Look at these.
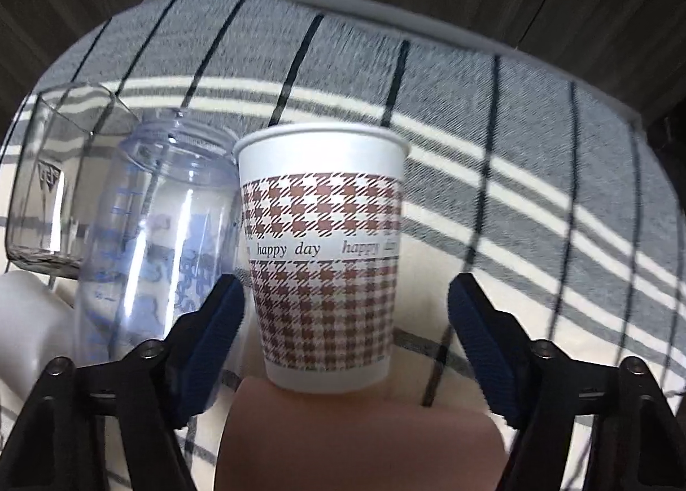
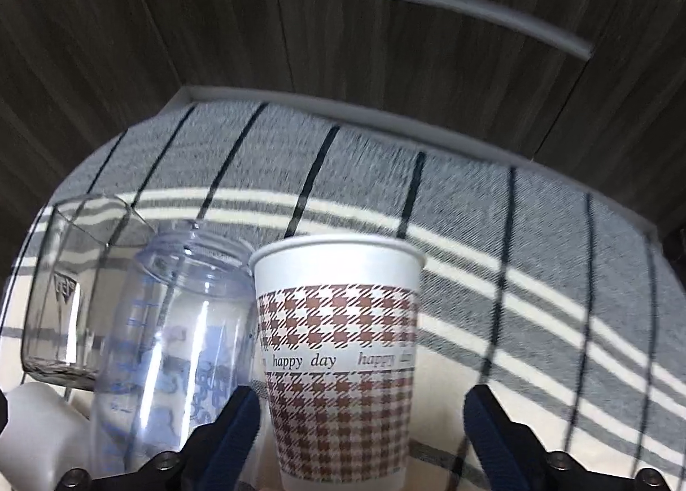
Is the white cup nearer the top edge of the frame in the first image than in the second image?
Yes
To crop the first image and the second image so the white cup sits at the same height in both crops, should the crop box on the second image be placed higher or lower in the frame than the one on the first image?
Lower
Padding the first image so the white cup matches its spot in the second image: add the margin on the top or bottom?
Top
